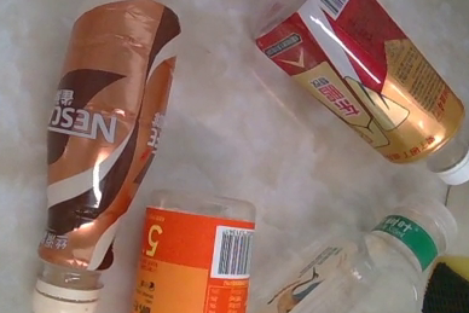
Scanning sideways across the image, starting from which edge, right or left, would the brown bottle at (104,154) turn up later?
right
Going to the brown bottle at (104,154) and then back again, does the gripper move leftward first, in the camera's view?
yes
If a tool sweeps the orange bottle at (189,293) rightward in the camera image, does the orange bottle at (189,293) get closer to the red bottle at (364,81)?
yes
If this image were mirrored left-to-right, would the orange bottle at (189,293) then be to the right or left of the green cap at (409,239)?
right
